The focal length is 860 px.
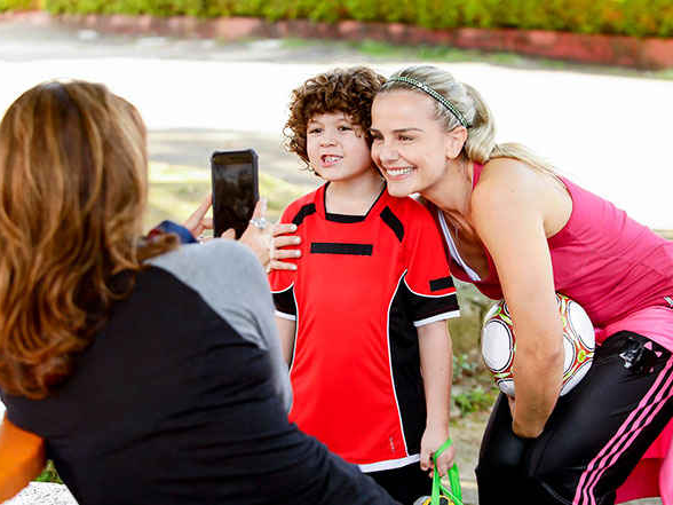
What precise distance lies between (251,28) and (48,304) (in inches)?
722

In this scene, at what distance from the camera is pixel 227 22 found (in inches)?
760

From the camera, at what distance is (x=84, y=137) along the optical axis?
5.29ft

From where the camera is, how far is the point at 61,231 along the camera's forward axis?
1592mm

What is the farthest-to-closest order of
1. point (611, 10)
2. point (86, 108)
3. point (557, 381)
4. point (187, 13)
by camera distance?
1. point (187, 13)
2. point (611, 10)
3. point (557, 381)
4. point (86, 108)

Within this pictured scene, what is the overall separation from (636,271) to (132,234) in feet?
5.58

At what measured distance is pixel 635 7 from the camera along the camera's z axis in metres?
16.2

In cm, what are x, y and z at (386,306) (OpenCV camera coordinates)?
(15, 16, 258)

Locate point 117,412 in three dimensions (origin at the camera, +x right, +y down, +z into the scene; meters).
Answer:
(-0.42, 0.30, 1.63)

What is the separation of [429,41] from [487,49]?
1.24 metres

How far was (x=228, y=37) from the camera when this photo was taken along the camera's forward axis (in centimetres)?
1928

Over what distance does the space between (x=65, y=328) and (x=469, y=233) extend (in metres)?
1.49

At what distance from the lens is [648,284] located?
2.71m

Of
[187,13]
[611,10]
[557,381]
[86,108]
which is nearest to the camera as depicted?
[86,108]

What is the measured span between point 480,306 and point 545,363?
205cm

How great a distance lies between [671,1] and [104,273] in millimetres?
16525

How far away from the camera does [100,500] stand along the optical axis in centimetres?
175

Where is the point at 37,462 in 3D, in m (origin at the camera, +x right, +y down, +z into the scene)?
(-0.61, 0.43, 1.75)

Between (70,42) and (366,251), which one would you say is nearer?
(366,251)

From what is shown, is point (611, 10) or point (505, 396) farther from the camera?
point (611, 10)

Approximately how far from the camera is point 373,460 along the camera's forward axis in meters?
2.61

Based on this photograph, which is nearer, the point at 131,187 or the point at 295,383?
the point at 131,187

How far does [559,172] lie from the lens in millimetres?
2755
